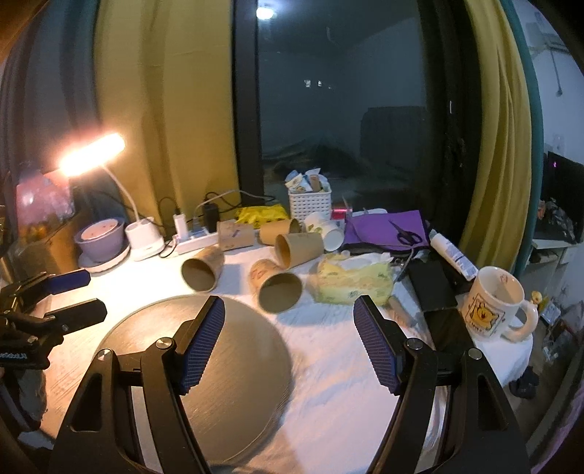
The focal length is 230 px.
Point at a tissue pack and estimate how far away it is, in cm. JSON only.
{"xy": [354, 279], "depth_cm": 33.1}
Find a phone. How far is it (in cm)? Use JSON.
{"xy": [430, 284], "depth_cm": 33.1}
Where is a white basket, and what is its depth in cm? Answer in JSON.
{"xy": [310, 204], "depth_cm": 52.7}
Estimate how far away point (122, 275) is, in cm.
43.0
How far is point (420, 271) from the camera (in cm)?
35.6
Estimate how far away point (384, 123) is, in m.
0.72
